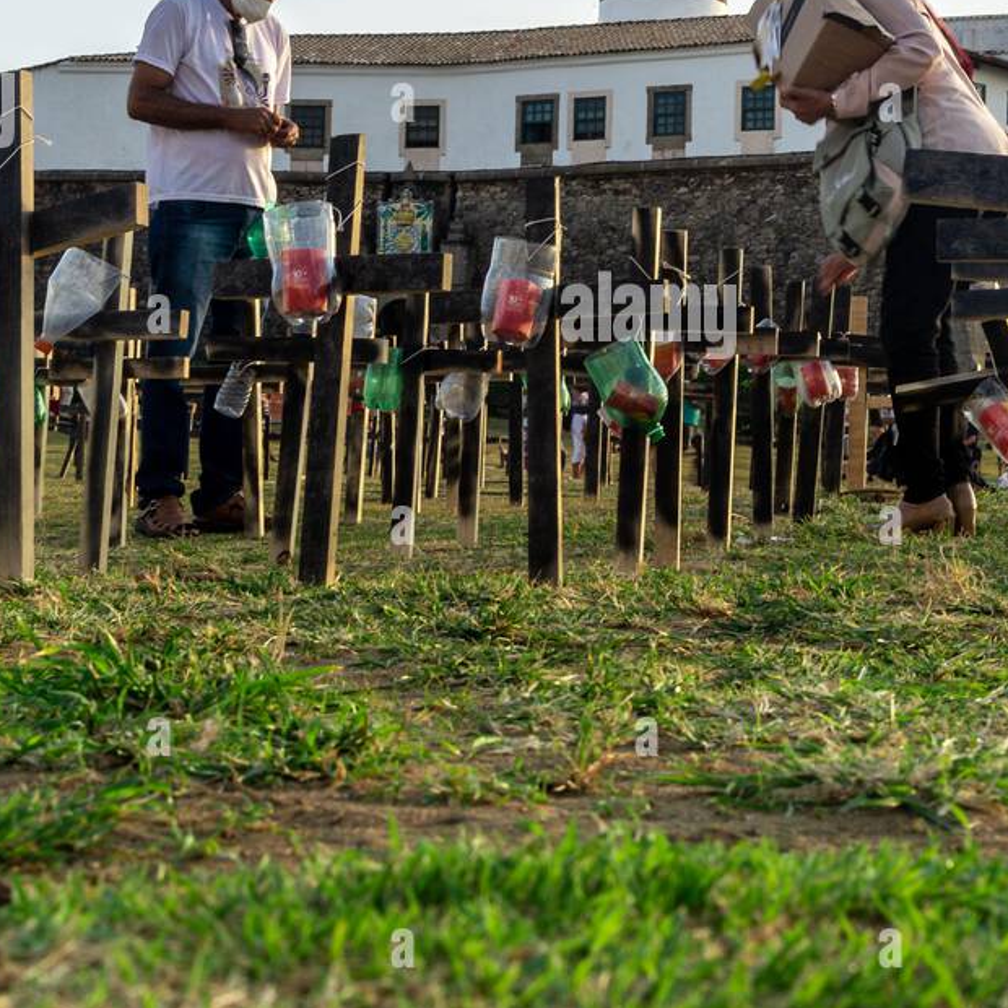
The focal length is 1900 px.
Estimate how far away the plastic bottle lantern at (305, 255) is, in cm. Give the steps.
Endpoints: (300, 200), (305, 324)
Physical size ~ 36.0 cm
Apparent size = sqrt((305 - 300)**2 + (324 - 200)**2) = 124 px
Depth = focal length * physical size / apparent size = 1900 * 36.0 / 124 = 551.6 cm
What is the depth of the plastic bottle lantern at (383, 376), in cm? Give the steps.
Endpoints: (388, 349), (387, 414)
Physical size ~ 24.6 cm
Apparent size = sqrt((388 - 387)**2 + (414 - 349)**2) = 65 px
Depth = focal length * physical size / apparent size = 1900 * 24.6 / 65 = 719.1 cm
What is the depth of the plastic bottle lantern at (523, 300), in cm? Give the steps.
Endpoints: (529, 240), (504, 347)
Physical size ~ 32.7 cm
Apparent size = sqrt((529 - 504)**2 + (347 - 240)**2) = 110 px
Depth = focal length * physical size / apparent size = 1900 * 32.7 / 110 = 564.8 cm
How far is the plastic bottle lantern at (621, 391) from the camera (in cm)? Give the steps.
Endpoints: (604, 346), (658, 438)
Physical size ~ 34.4 cm
Apparent size = sqrt((658 - 604)**2 + (438 - 346)**2) = 107 px
Depth = focal length * physical size / apparent size = 1900 * 34.4 / 107 = 610.8 cm
